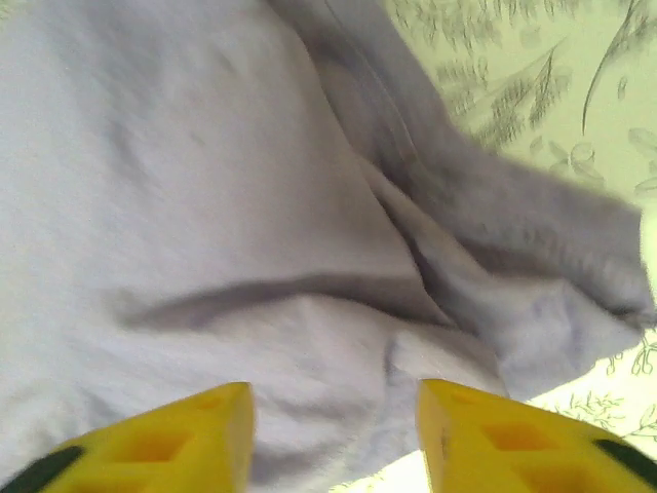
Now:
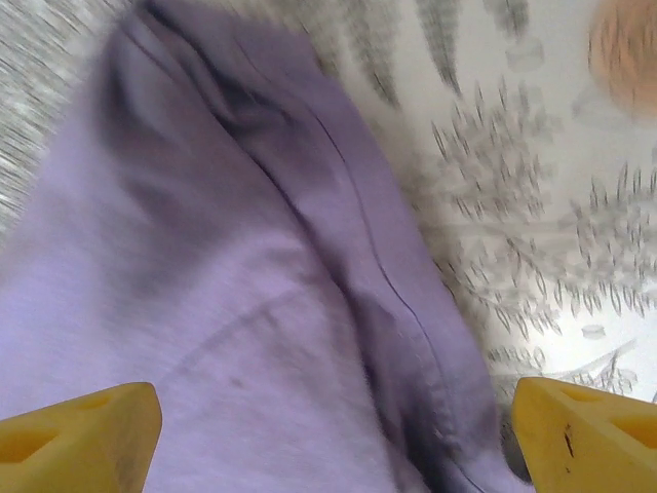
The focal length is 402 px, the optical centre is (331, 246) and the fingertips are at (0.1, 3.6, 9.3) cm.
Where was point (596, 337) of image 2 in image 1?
[532, 43]
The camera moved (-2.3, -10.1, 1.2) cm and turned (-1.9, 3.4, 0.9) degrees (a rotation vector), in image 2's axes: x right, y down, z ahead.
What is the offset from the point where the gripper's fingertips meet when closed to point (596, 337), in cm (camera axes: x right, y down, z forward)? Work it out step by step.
Match in image 1: (532, 43)
Lens distortion: small
Without the rotation = (532, 43) rotated by (1.9, -3.4, -0.9) degrees = (503, 29)
Disparity in y = 29 - 337 = -308 px
Pixels from centre = 29 - 246 = -217 px
Depth = (focal length · move down - pixels from centre · move ahead) / disparity = (402 · (-10.1) - (-217) · 1.2) / (-308) = (-4060.2 - (-260.4)) / (-308) = -3799.8 / (-308) = 12.3 cm
Right of the camera = (x - centre x) · depth / focal length = (596 - 331) · 12.3 / 402 = 8.1 cm
Down from the camera = (y - centre y) · depth / focal length = (337 - 246) · 12.3 / 402 = 2.8 cm
From the fingertips = (right, down, depth) - fingertips = (8.1, 2.8, 12.3) - (0.1, 3.6, 9.3) = (8.0, -0.8, 3.0) cm
Between the fingers? no
